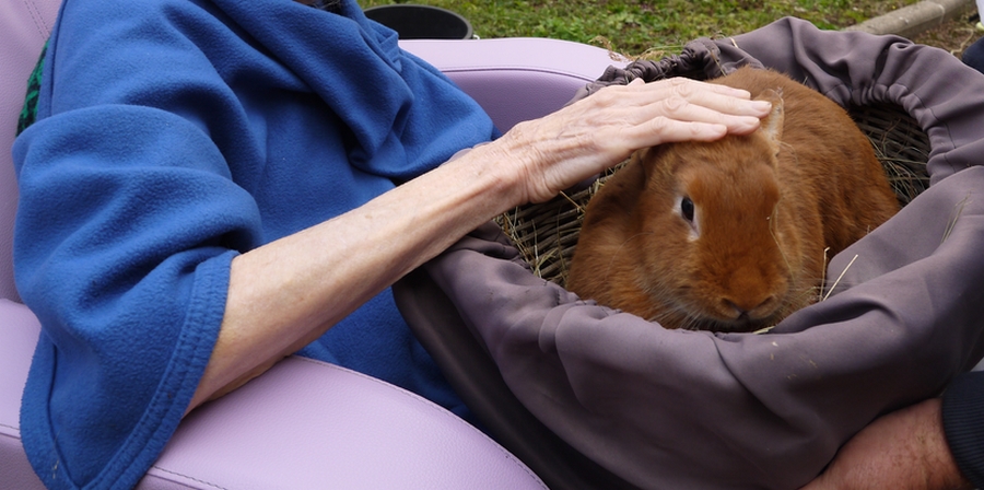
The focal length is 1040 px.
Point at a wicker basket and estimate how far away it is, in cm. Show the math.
Pixel: (565, 210)
Edge pixels: (513, 240), (926, 138)
Span in the image = √((926 - 513)² + (240 - 138)²) = 425 px
True span ≈ 39.4 cm
Distance = focal length · true span / span in the image = 1040 · 39.4 / 425 = 96.4 cm
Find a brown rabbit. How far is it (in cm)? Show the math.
Pixel: (735, 216)
Edge pixels: (574, 291), (873, 150)
Span in the image = √((873 - 574)² + (291 - 150)²) = 331 px
True span ≈ 25.6 cm
Distance = focal length · true span / span in the image = 1040 · 25.6 / 331 = 80.4 cm
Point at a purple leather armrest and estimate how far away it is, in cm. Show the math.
Pixel: (516, 72)
Edge pixels: (400, 46), (621, 66)
Span in the image = √((621 - 400)² + (66 - 46)²) = 222 px
True span ≈ 23.0 cm
Distance = focal length · true span / span in the image = 1040 · 23.0 / 222 = 107.7 cm
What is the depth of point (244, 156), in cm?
78.4
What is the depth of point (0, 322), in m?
0.696
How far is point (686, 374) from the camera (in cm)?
60.1
